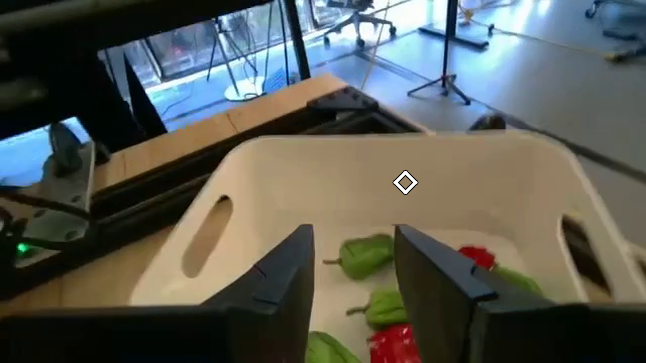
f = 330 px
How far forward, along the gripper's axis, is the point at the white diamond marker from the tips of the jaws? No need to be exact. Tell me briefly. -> Approximately 10 cm.
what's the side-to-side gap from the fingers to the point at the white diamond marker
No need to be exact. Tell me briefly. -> Best guess: 4 cm to the right.
